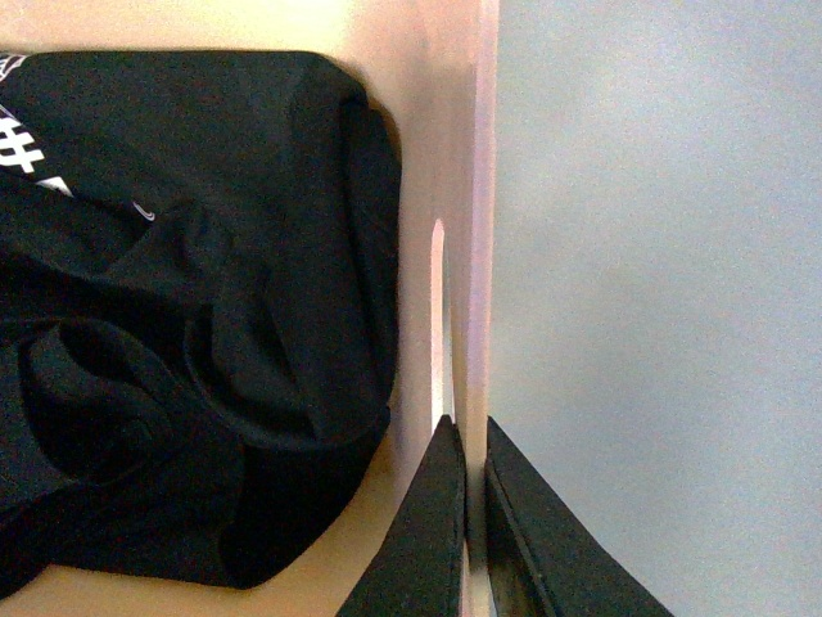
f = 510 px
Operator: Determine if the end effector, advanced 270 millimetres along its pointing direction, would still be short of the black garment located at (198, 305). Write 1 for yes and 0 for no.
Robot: 0
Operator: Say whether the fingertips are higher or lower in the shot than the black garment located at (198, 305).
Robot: lower
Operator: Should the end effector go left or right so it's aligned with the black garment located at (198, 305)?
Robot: left
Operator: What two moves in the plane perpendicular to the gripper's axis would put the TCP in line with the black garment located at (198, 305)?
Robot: 106 millimetres to the left, 44 millimetres down
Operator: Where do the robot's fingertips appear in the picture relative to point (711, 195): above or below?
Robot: below
